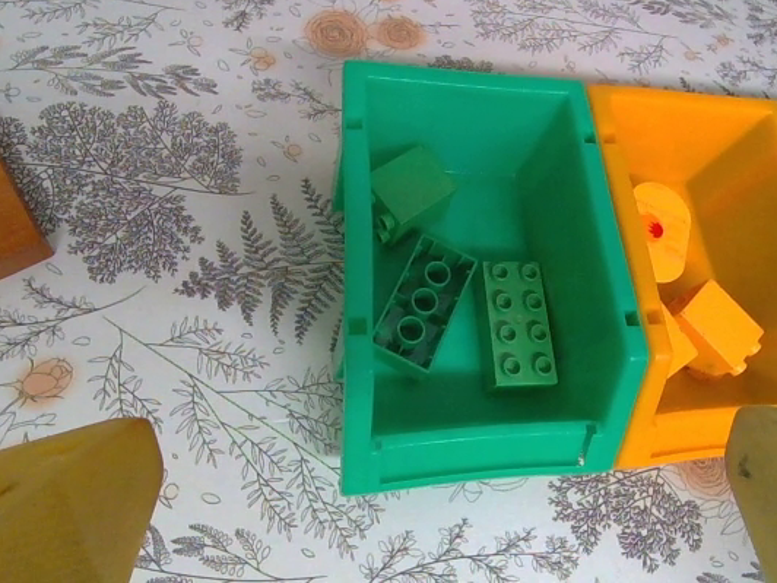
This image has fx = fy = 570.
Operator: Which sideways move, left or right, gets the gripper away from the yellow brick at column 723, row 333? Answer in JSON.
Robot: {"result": "left"}
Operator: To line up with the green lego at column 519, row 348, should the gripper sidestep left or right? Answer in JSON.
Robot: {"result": "right"}
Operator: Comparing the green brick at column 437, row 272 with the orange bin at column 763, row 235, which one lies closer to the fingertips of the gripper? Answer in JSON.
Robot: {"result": "green brick"}
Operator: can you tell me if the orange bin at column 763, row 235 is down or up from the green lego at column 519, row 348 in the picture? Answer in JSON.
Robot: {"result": "up"}
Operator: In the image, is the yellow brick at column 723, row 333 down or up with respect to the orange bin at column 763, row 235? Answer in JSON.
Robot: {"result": "down"}
